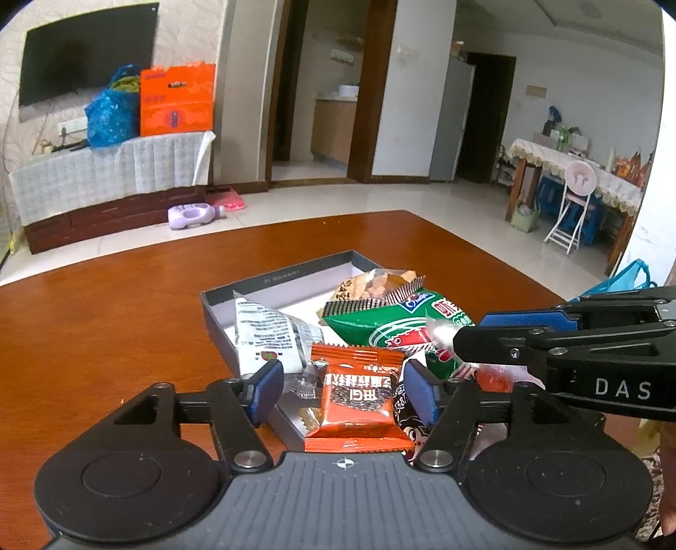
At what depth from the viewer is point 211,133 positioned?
142.5 cm

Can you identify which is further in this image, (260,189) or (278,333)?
(260,189)

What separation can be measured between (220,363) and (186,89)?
1609 mm

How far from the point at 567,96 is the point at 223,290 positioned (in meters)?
4.602

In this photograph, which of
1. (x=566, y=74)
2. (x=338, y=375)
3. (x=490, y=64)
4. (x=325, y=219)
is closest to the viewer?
(x=338, y=375)

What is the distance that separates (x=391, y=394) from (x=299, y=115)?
12.296 feet

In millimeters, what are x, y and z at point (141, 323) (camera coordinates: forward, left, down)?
(251, 192, 36)

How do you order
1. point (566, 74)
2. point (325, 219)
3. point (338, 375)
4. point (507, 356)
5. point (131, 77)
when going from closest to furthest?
point (507, 356), point (338, 375), point (325, 219), point (131, 77), point (566, 74)

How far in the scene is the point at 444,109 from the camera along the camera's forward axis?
2.864m

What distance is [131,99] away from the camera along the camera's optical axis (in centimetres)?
110.7

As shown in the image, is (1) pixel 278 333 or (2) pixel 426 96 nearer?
(1) pixel 278 333

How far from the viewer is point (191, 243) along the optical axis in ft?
1.296

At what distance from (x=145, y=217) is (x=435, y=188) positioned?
2.699m

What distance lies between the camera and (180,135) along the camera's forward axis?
4.383 feet

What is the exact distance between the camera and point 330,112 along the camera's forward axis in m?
3.085

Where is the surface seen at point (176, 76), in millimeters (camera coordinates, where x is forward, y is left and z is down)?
(1144, 841, -1049)

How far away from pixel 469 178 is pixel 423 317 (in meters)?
4.509

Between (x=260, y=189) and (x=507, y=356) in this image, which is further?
(x=260, y=189)

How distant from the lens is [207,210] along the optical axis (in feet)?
5.080

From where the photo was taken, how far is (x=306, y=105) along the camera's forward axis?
10.600 ft

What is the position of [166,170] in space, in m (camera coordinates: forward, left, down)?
(1.397, 0.944, -0.614)

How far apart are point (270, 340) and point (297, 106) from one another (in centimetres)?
368.5

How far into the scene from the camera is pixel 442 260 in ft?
1.492
